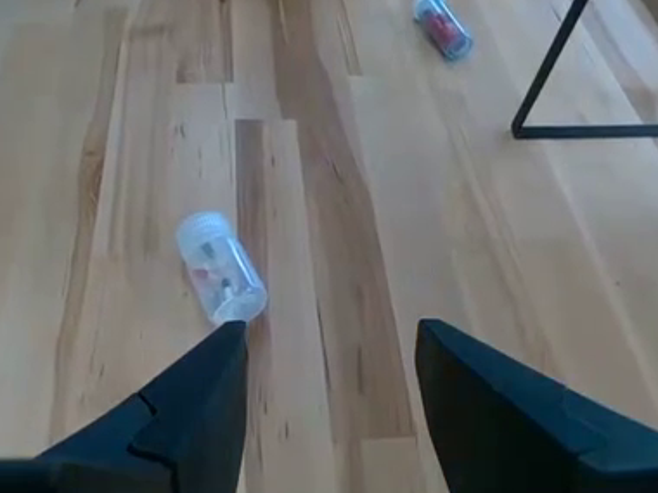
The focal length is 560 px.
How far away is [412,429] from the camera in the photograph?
0.29m

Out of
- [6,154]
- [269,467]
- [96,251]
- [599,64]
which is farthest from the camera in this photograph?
[599,64]

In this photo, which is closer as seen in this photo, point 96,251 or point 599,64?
point 96,251

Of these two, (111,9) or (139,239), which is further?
(111,9)

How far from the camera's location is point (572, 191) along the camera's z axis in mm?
397

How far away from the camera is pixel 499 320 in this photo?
13.05 inches

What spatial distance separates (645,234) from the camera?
0.38m

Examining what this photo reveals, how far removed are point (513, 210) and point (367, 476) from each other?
20.1 centimetres

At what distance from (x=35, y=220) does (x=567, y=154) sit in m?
0.36

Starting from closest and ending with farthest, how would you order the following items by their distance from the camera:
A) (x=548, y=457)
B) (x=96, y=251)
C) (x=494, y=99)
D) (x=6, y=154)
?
(x=548, y=457), (x=96, y=251), (x=6, y=154), (x=494, y=99)

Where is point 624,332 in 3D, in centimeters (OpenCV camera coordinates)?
(17.1, 5.0, 33.7)

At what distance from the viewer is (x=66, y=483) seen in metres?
0.04

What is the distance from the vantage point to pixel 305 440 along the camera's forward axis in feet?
0.92

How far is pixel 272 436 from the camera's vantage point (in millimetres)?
278

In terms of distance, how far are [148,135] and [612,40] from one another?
0.40 meters

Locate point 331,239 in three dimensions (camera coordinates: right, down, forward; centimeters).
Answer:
(0.1, -0.4, 35.0)

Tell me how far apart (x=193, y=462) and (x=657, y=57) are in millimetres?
552

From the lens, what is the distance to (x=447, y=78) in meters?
0.45

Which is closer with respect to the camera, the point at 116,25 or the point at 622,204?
the point at 622,204

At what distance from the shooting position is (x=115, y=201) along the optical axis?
34.7cm

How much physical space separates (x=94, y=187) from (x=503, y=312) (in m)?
0.26

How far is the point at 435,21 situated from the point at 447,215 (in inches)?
7.60

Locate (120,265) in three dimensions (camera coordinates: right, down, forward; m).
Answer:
(-0.123, 0.011, 0.321)
